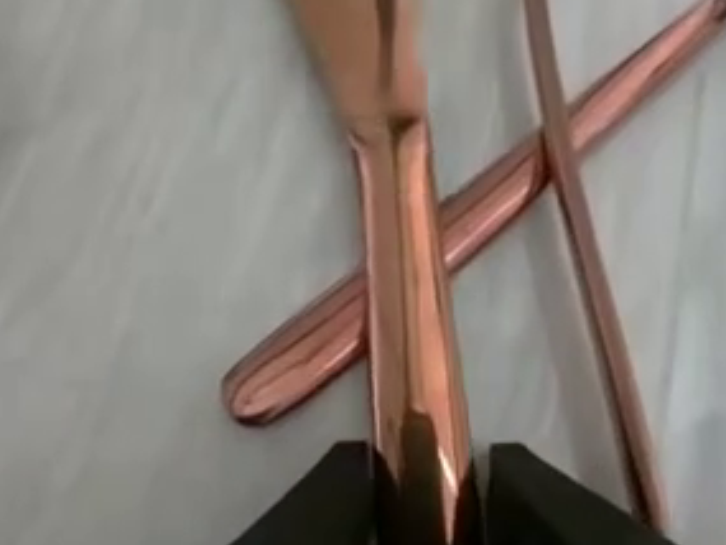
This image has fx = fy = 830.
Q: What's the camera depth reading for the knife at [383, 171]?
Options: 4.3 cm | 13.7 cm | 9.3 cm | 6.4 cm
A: 9.3 cm
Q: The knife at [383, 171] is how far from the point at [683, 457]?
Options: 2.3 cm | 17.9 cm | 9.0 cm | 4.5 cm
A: 4.5 cm
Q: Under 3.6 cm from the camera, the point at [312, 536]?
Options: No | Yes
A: No
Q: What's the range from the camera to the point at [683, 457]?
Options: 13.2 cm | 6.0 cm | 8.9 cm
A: 8.9 cm
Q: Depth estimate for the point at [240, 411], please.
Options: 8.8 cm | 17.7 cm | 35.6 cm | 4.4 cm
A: 8.8 cm
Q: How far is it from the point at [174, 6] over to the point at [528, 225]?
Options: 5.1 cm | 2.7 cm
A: 5.1 cm
